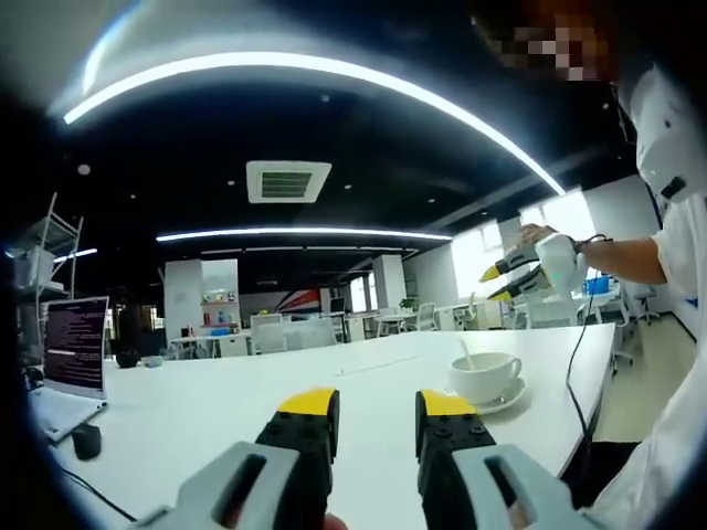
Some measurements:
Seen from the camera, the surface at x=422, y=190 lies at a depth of 11.6 feet.
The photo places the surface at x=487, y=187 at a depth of 11.5 feet.
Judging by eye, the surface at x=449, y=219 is 15.8 feet from the camera.
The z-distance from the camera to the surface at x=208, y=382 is 1.8 feet.
